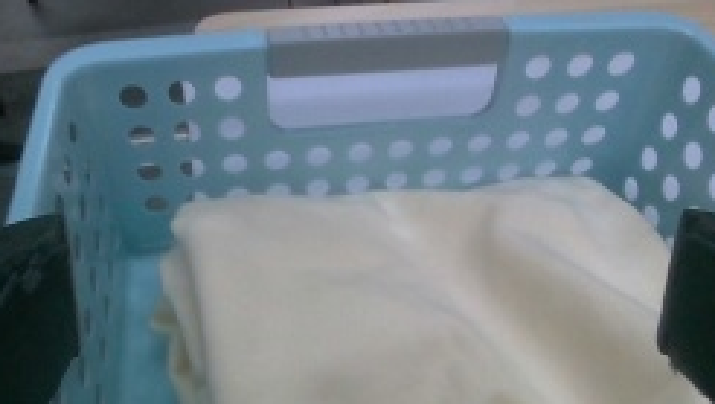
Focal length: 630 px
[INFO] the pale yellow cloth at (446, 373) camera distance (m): 0.158
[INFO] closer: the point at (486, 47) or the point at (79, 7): point at (486, 47)
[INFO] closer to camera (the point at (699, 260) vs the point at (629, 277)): point at (699, 260)
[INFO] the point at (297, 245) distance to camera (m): 0.186
